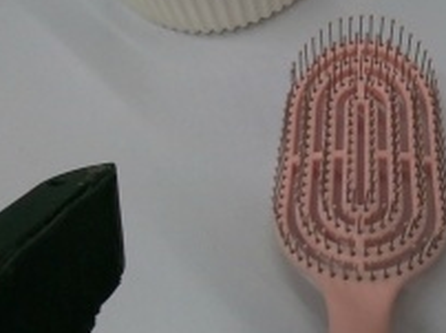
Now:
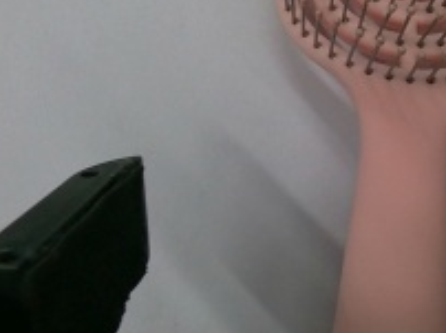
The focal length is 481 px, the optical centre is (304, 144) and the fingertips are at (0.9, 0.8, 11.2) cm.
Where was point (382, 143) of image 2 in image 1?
[342, 323]
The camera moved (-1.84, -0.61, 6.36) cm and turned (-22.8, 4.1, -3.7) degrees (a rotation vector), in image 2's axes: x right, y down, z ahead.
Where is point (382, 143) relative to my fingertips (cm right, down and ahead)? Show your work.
Match in image 1: (342, 323)
Lens distortion: small
Without the rotation = (342, 323) rotated by (22.8, -4.1, 3.7) degrees = (301, 125)
Shift in x = 301 - 382 = -81 px
Pixels from centre = 301 - 304 = -3 px
Depth = (focal length × move right - pixels from centre × move ahead) / shift = (481 × (-1.84) - (-3) × 6.36) / (-81) = (-885.04 - (-19.08)) / (-81) = -865.96 / (-81) = 10.7 cm
Right of the camera = (x - centre x) × depth / focal length = (382 - 304) × 10.7 / 481 = 1.7 cm
Down from the camera = (y - centre y) × depth / focal length = (143 - 144) × 10.7 / 481 = 0.0 cm
Offset = (right, down, depth) - fingertips = (1.7, 0.0, 10.7) - (0.9, 0.8, 11.2) = (0.8, -0.8, -0.5) cm
Would the fingertips close on that exact spot? yes
